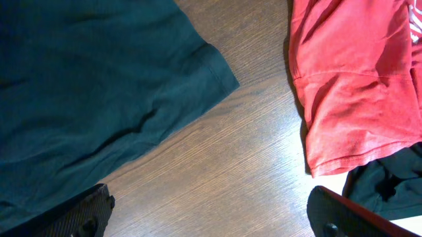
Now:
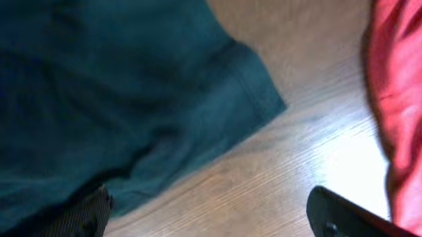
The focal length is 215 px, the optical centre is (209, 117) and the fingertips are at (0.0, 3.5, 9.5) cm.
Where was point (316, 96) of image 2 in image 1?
[258, 78]
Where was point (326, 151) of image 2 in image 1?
[265, 113]
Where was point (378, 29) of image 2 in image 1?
[292, 36]
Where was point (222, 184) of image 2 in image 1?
[200, 137]
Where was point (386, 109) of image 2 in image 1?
[297, 86]
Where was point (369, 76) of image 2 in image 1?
[289, 65]
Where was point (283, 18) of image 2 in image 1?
[236, 28]
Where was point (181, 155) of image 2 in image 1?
[173, 117]
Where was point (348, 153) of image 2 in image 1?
[279, 114]
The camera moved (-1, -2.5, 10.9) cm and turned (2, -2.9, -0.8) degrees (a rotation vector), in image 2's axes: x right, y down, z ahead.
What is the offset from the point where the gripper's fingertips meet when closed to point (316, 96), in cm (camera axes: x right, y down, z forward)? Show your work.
Match in image 1: (258, 78)
Lens distortion: small
Without the rotation = (258, 78) rotated by (-2, 2.9, 0.8) degrees = (270, 86)
Shift in x = 270 - 316 = -46 px
Pixels from centre = 270 - 209 = 61 px
Depth = (focal length * move right - pixels from centre * move ahead) / shift = (215 * (-1) - 61 * 10.9) / (-46) = (-215 - 664.9) / (-46) = -879.9 / (-46) = 19.1 cm
Right of the camera = (x - centre x) * depth / focal length = (316 - 209) * 19.1 / 215 = 9.5 cm
Down from the camera = (y - centre y) * depth / focal length = (96 - 117) * 19.1 / 215 = -1.9 cm
Offset = (right, down, depth) - fingertips = (9.5, -1.9, 19.1) - (0.0, 3.5, 9.5) = (9.5, -5.4, 9.6) cm
Between the fingers? no
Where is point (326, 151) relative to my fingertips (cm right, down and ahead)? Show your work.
Match in image 1: (265, 113)
Lens distortion: small
Without the rotation = (265, 113) rotated by (-2, 2.9, 0.8) degrees = (277, 121)
Shift in x = 277 - 326 = -49 px
Pixels from centre = 277 - 209 = 68 px
Depth = (focal length * move right - pixels from centre * move ahead) / shift = (215 * (-1) - 68 * 10.9) / (-49) = (-215 - 741.2) / (-49) = -956.2 / (-49) = 19.5 cm
Right of the camera = (x - centre x) * depth / focal length = (326 - 209) * 19.5 / 215 = 10.6 cm
Down from the camera = (y - centre y) * depth / focal length = (151 - 117) * 19.5 / 215 = 3.1 cm
Offset = (right, down, depth) - fingertips = (10.6, 3.1, 19.5) - (0.0, 3.5, 9.5) = (10.6, -0.4, 10.0) cm
Between the fingers? no
